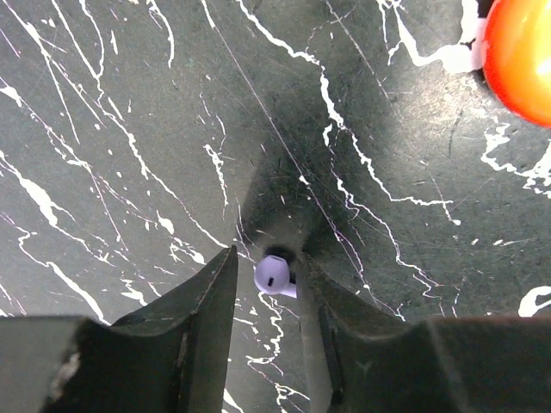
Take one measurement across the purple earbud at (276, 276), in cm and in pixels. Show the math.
Physical span ≈ 1.6 cm
Endpoints: (274, 293), (279, 257)
Span in the image = √((279 - 274)² + (293 - 257)²) = 36 px
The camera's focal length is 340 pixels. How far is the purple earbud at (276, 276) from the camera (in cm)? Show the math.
Distance = focal length · physical span / span in the image = 340 · 1.6 / 36 = 15.1 cm
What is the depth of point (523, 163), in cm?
10.8
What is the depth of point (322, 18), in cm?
9.9
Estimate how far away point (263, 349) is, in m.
0.20
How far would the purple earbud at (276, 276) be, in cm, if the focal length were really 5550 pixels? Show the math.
Distance = focal length · physical span / span in the image = 5550 · 1.6 / 36 = 246.7 cm
